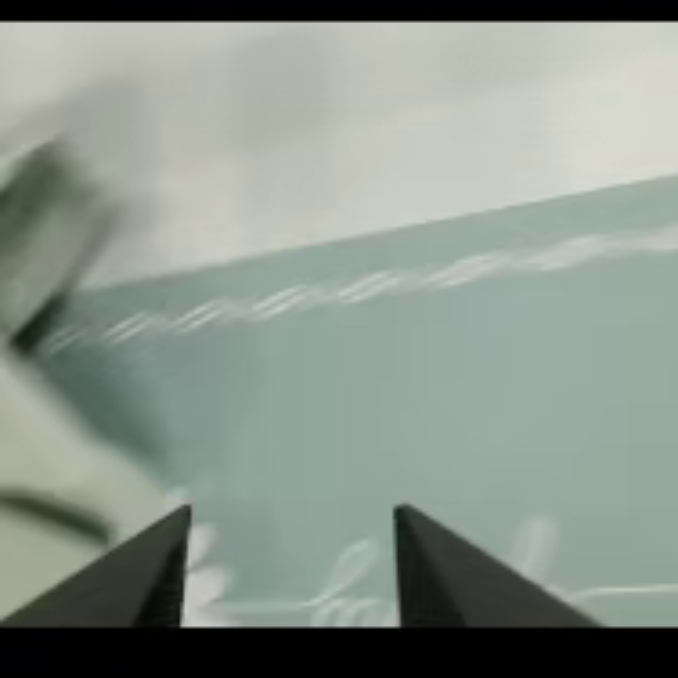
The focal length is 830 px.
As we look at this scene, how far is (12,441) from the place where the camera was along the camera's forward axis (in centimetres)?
37.4

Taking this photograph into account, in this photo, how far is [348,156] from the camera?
1.055ft

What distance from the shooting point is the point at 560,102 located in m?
0.295

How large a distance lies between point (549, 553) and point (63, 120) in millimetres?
270

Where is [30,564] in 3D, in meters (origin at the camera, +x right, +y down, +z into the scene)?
(-0.144, 0.106, 0.376)

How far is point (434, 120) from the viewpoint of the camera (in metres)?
0.310

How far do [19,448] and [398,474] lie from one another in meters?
0.180

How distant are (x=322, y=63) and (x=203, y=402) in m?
0.144

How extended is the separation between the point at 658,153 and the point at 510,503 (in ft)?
0.425

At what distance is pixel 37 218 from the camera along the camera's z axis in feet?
1.200

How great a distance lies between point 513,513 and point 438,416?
0.145 ft

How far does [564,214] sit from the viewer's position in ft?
0.968

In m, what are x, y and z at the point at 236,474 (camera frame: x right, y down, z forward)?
(-0.043, 0.056, 0.340)

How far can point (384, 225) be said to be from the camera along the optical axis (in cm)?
31.7

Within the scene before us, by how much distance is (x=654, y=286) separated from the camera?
285 mm

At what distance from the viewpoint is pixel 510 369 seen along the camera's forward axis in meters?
0.301

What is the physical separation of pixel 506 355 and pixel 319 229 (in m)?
0.087

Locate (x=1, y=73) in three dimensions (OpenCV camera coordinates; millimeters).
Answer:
(-153, -121, 372)
